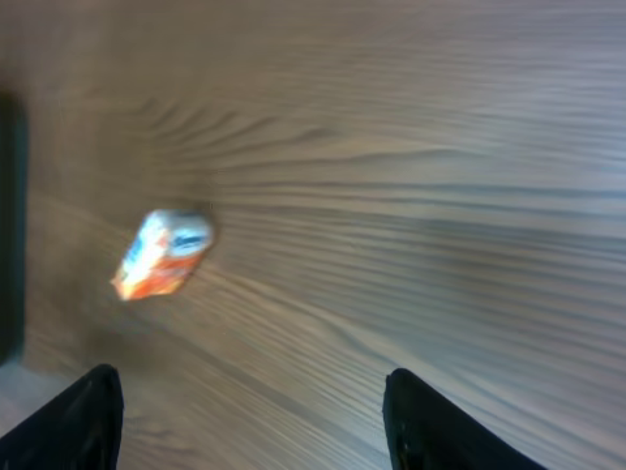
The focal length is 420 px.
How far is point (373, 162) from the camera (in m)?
0.264
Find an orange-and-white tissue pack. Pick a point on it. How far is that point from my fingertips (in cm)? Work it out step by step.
Where the fingertips would meet: pixel (262, 389), depth ≈ 9.5 cm
Orange-and-white tissue pack: pixel (172, 240), depth ≈ 30.6 cm
Ahead = object depth − fingertip depth = 30.6 − 9.5 = 21.1 cm
Right of the fingertips ≈ -6.6 cm
Down from the fingertips ≈ -2.9 cm
Straight-line distance = √(ahead² + right² + down²) = √(21.1² + (-6.6)² + (-2.9)²) = 22.3 cm
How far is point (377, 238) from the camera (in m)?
0.265
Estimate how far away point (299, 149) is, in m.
0.293
